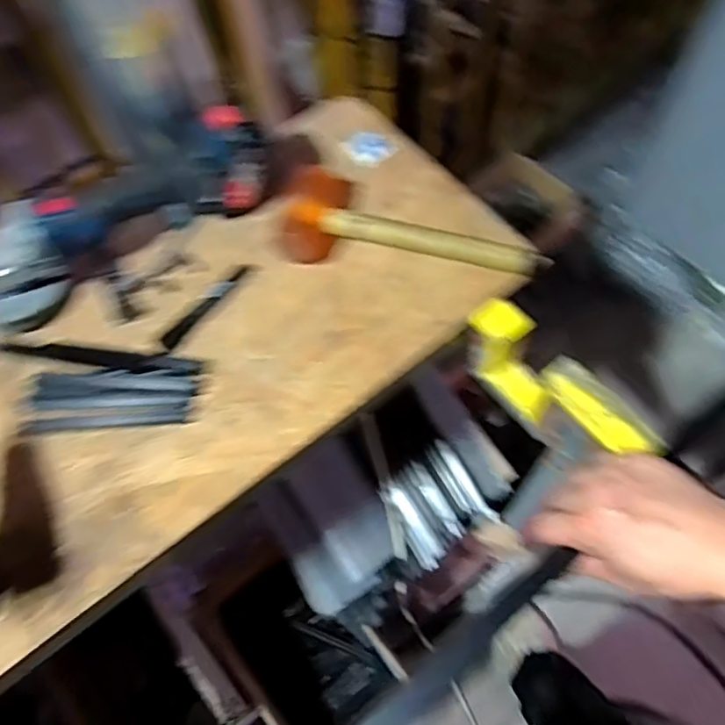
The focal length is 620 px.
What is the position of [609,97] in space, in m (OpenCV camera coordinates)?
(0.765, -0.819, 1.907)

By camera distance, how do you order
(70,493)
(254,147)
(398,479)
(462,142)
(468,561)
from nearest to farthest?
1. (70,493)
2. (254,147)
3. (398,479)
4. (468,561)
5. (462,142)

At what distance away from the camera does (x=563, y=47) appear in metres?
1.683

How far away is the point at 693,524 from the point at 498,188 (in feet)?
4.997

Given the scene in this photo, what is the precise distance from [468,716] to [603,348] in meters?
0.927

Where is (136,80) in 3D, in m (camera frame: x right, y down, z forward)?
(-0.254, -0.317, 0.692)

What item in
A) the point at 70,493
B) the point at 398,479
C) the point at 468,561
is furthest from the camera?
the point at 468,561

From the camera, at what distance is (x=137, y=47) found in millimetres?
644

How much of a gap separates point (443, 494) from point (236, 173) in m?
0.605

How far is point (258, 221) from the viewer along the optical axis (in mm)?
748

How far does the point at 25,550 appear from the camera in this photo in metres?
0.586

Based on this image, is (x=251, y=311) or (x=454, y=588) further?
(x=454, y=588)

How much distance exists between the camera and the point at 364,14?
3.322 ft

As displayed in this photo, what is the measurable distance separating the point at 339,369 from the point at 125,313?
0.831 ft

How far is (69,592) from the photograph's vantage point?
1.900 ft

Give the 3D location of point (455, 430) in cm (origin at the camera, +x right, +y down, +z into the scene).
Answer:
(16.1, 11.8, 107.1)

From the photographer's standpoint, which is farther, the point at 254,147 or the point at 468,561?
the point at 468,561

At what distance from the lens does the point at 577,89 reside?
1.784m

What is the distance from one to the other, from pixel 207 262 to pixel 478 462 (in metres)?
0.574

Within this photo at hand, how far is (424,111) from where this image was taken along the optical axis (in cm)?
144.6

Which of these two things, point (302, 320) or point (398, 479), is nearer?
point (302, 320)

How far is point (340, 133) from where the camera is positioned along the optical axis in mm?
830

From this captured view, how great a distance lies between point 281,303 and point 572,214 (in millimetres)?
1205
